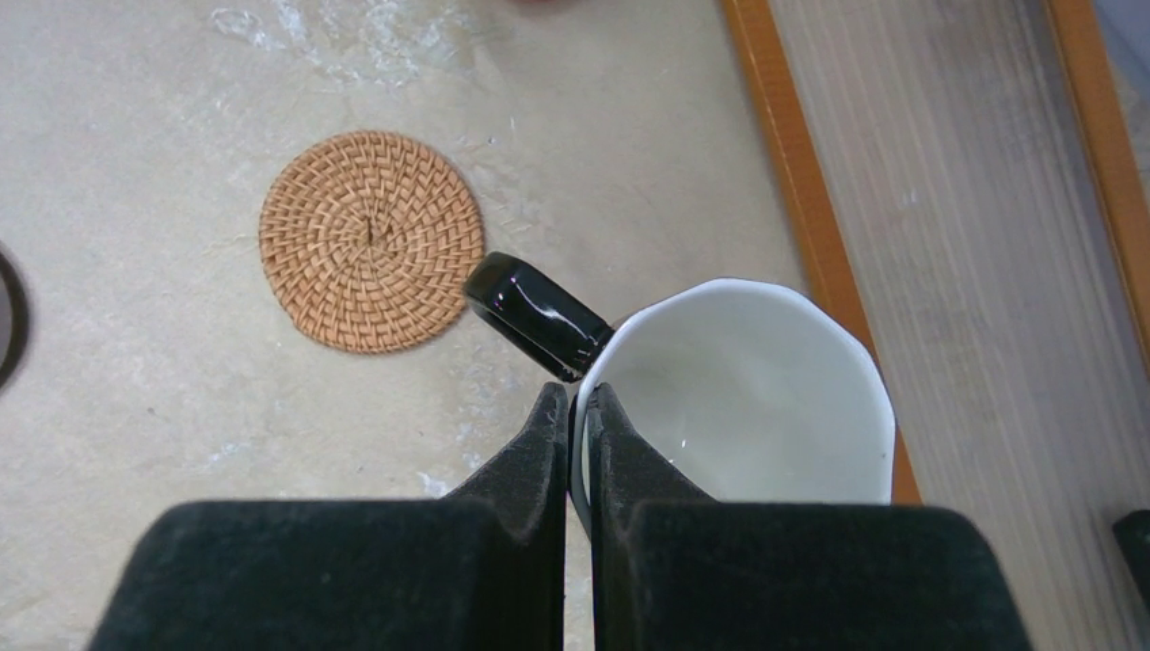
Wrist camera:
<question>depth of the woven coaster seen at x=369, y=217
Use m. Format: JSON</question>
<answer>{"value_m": 0.264}</answer>
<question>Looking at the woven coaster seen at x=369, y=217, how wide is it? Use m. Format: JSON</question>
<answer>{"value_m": 0.097}</answer>
